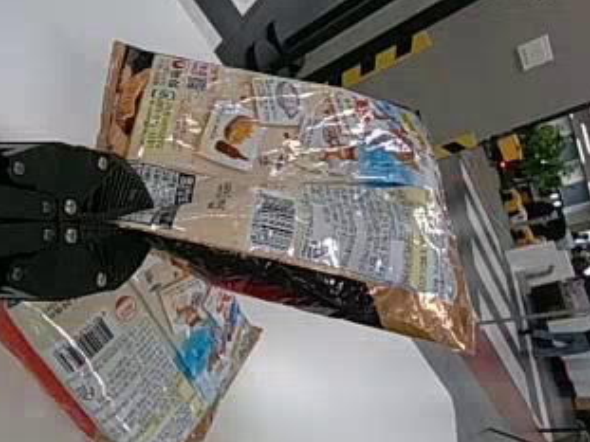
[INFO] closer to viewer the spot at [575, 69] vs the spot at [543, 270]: The spot at [575, 69].
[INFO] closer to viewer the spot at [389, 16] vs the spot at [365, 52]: The spot at [365, 52].
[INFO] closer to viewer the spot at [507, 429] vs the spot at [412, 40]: The spot at [412, 40].
